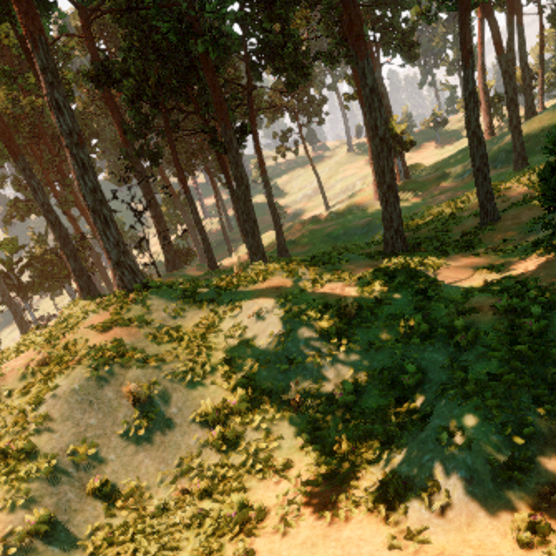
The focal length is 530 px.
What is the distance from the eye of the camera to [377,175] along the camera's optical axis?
855 inches

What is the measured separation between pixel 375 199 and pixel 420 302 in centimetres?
3386

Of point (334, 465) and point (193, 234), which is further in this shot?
point (193, 234)

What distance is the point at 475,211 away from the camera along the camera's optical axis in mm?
25341

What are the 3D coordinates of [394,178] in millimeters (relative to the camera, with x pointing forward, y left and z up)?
(21680, -4667, 3786)

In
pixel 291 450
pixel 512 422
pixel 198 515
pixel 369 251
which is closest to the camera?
pixel 512 422

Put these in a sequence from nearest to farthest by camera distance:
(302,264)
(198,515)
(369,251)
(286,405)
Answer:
(198,515), (286,405), (302,264), (369,251)

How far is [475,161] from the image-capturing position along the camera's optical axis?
22055 mm

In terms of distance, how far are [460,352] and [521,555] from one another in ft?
16.6

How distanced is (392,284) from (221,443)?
645cm

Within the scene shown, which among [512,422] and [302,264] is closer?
[512,422]

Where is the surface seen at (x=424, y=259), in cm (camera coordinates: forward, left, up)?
(1819, -503, 52)

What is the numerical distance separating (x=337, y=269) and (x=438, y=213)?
37.6 feet

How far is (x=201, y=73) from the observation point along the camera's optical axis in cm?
3741

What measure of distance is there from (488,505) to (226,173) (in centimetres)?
3751

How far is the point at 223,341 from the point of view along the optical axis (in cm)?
1561

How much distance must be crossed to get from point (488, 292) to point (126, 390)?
9.56 meters

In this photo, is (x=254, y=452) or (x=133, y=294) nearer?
(x=254, y=452)

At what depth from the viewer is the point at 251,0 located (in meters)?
39.3

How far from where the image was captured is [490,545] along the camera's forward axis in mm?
7365

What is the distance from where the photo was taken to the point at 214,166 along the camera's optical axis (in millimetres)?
70731

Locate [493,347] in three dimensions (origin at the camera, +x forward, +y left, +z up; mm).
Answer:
(10684, -4492, -1481)

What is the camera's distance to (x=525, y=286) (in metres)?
13.7
